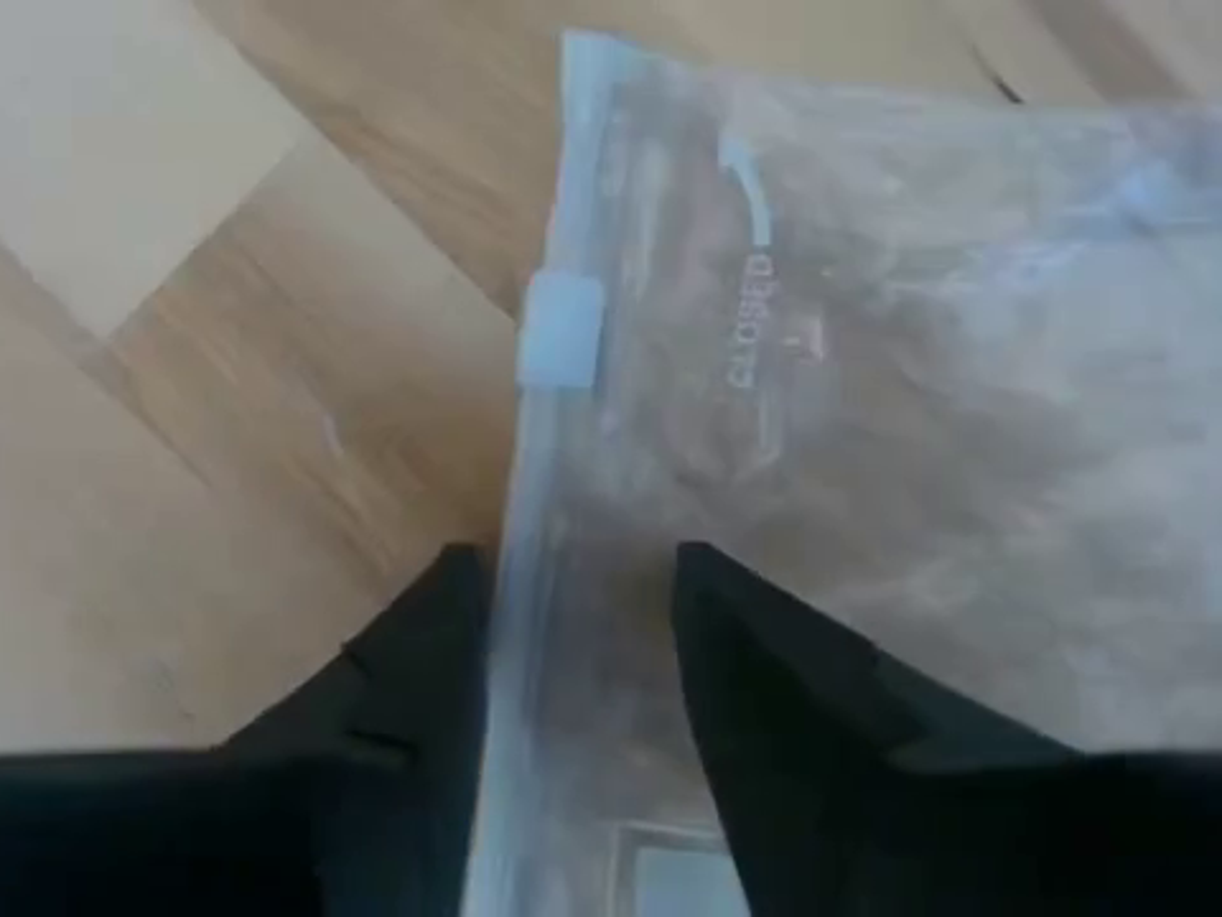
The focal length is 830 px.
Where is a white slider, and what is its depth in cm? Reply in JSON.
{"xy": [563, 327], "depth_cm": 10.3}
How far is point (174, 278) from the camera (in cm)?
10.0
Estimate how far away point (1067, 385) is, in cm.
10.7
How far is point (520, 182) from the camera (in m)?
0.102
